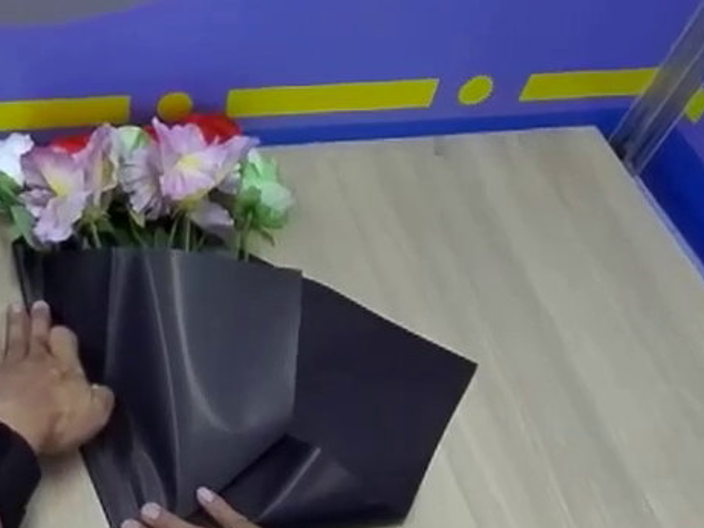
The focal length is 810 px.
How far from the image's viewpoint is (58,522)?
21.68 inches

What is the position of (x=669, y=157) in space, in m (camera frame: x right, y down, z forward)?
(0.327, -0.111, 1.015)

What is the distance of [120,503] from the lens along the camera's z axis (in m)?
0.574

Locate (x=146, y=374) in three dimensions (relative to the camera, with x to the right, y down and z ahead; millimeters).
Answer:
(-160, 87, 628)

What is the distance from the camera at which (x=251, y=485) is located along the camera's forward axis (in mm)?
597

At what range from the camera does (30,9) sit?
0.680 m

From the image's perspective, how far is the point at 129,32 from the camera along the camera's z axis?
73.5 centimetres

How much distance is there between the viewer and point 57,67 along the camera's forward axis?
2.406ft

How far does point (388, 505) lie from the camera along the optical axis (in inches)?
24.45

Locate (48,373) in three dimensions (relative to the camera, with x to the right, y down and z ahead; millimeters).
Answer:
(-223, 81, 572)

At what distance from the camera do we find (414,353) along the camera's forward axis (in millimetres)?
739

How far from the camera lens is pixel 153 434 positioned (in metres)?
0.608
